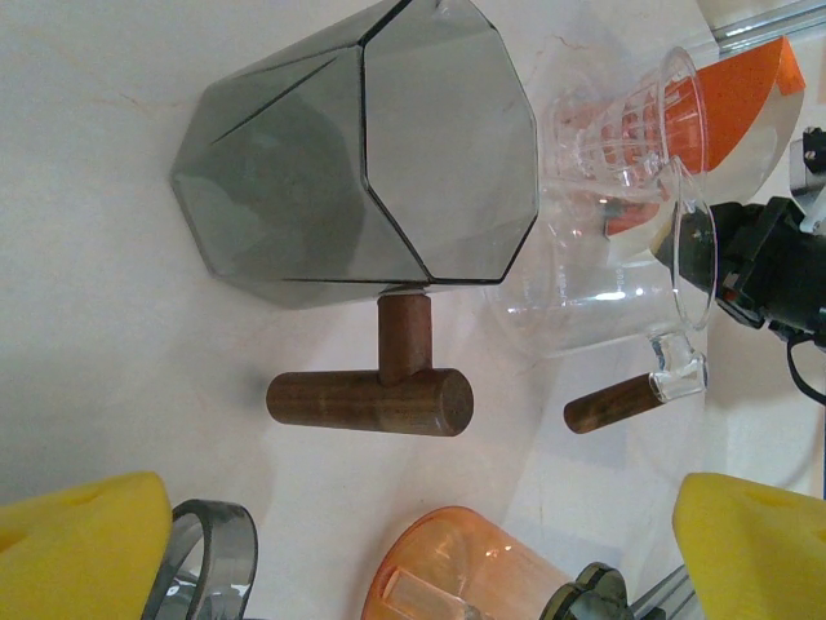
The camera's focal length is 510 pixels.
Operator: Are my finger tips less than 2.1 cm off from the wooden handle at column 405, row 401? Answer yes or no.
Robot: No
